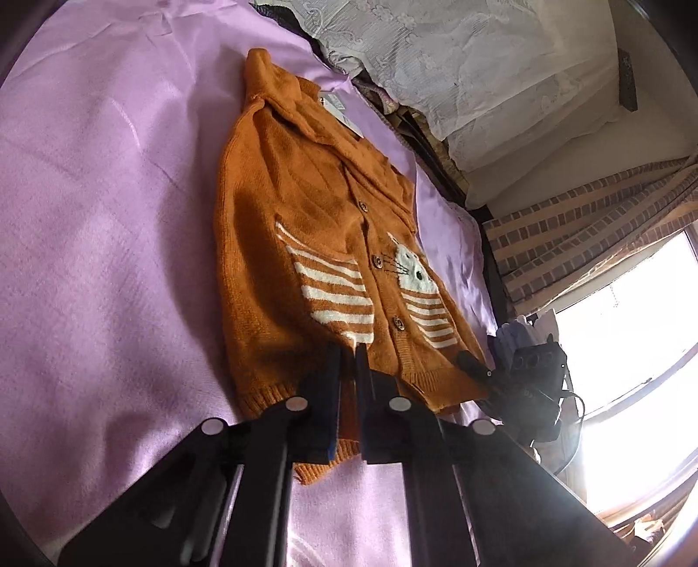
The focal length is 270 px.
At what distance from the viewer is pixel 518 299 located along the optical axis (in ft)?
2.445

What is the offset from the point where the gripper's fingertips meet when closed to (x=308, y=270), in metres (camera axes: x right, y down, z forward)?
(-0.021, -0.043, 0.014)

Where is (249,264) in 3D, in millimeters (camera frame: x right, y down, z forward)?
(-47, -10, 124)

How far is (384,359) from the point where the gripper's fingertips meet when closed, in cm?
5.4

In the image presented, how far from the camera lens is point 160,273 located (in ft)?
0.290

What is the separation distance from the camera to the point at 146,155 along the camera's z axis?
92 mm

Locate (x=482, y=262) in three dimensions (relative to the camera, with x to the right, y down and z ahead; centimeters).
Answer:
(48.7, -8.4, 87.2)

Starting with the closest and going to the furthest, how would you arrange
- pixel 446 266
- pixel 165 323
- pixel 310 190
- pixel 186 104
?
1. pixel 165 323
2. pixel 186 104
3. pixel 310 190
4. pixel 446 266

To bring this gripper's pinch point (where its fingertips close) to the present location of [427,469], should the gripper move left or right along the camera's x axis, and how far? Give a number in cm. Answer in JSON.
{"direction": "right", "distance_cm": 1.9}

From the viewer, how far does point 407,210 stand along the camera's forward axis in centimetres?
37.4

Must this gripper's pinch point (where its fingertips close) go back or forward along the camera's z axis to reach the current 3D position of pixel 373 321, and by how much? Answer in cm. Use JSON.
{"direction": "forward", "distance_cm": 5.0}

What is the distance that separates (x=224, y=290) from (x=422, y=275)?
23.0 cm

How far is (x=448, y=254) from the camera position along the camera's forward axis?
56.7 cm

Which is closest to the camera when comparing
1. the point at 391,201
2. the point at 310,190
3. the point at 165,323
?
the point at 165,323

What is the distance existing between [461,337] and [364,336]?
176mm

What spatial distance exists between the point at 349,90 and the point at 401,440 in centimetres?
55.2

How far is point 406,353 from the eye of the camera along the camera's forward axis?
7.69 inches

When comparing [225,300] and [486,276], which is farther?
[486,276]

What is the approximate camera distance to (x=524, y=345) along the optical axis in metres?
0.505

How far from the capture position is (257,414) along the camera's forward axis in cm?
9.5

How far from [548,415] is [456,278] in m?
0.375

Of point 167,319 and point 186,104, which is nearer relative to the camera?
point 167,319

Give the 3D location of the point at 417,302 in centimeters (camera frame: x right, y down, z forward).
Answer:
(7.0, 1.6, 25.8)

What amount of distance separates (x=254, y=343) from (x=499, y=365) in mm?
623

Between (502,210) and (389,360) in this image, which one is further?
(502,210)

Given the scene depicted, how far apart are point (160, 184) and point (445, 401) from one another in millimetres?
253

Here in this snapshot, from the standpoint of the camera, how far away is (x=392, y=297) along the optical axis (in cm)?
22.1
